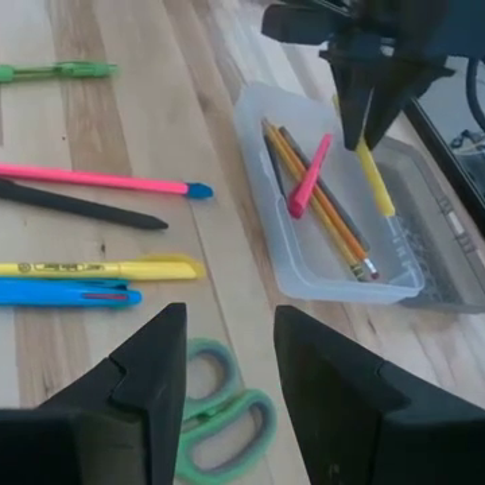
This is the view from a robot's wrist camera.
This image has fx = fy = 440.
(1) How far does the hand have to reach forward to get level with the green scissors at (222, 403)?
Solution: 11.2 centimeters.
(2) Robot, how far up or down in your own frame do you need to shift to line up with the green scissors at (222, 403)?
Solution: Down 12.1 centimeters.
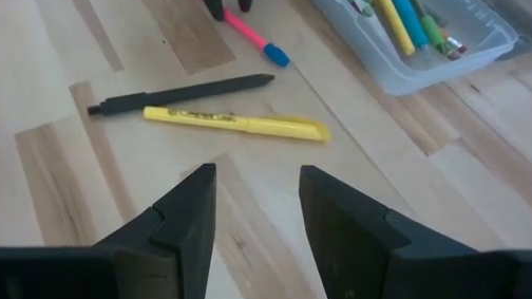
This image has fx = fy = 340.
(3) How far does the hand have to reach forward to get level with the black pen?
Solution: 15.3 centimeters.
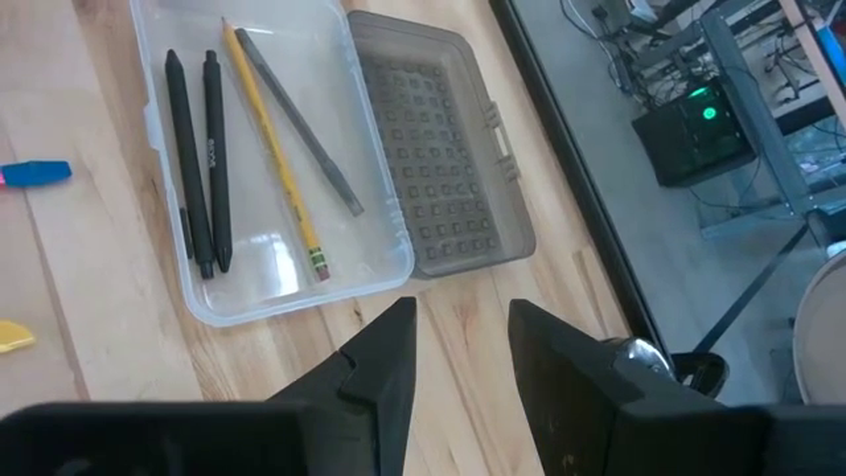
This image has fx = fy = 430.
(4) How far does the hand have to reach forward to get level with the yellow pencil at (278, 155)?
Solution: 18.5 centimeters.
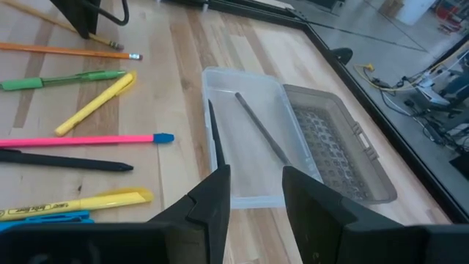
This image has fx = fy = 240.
(5) How far does the hand have to reach forward to get level with the box at (249, 158)?
Solution: 19.0 centimeters.
